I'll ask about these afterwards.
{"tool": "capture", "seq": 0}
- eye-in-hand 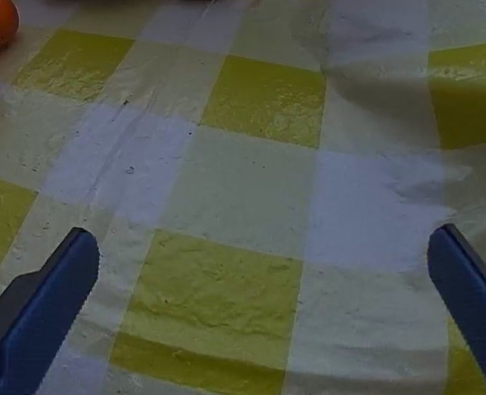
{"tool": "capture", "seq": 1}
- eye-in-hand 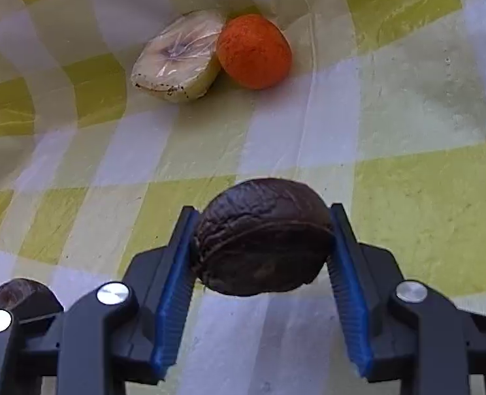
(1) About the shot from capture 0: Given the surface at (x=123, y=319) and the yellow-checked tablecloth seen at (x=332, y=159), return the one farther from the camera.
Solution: the yellow-checked tablecloth seen at (x=332, y=159)
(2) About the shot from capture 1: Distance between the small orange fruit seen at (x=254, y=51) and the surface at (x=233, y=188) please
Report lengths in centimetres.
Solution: 10.7 cm
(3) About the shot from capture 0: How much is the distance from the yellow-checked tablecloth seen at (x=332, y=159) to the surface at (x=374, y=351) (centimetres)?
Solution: 8.6 cm
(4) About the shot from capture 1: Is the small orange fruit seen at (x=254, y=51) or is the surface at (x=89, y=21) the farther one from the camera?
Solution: the surface at (x=89, y=21)
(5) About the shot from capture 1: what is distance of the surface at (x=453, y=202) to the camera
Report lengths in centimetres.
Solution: 12.4 cm
